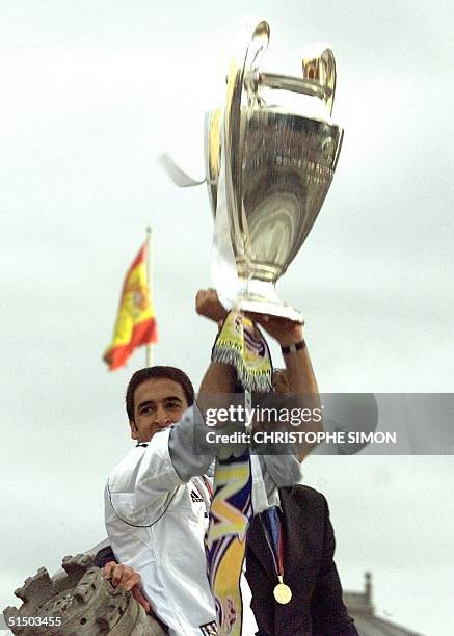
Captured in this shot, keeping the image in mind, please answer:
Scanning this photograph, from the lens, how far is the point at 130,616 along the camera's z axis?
39.0 ft

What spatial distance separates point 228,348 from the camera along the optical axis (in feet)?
37.0

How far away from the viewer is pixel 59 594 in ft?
41.0

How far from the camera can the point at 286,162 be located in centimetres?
1161

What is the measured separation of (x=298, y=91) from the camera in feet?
38.4

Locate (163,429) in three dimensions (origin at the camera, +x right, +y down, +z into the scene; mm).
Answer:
(-219, 385, 12507)

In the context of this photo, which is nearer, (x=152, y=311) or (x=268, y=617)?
(x=268, y=617)

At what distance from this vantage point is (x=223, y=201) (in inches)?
461

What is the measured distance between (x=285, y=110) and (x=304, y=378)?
855 mm

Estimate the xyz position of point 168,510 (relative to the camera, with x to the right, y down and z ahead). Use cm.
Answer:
(-20, 65, 1230)

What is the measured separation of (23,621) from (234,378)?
1.52 meters

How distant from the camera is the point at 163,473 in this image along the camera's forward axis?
11774 millimetres

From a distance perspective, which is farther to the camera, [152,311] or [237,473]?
[152,311]

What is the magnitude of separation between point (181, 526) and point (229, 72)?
66.3 inches

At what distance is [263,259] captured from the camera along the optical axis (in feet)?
38.4

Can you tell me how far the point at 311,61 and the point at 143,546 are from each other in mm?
1751

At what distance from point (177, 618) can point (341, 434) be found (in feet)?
2.74

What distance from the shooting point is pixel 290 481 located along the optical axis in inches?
477

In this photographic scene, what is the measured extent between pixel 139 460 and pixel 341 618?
2.80 ft

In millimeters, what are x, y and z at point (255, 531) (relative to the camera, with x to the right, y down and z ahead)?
(93, 705, 11969)
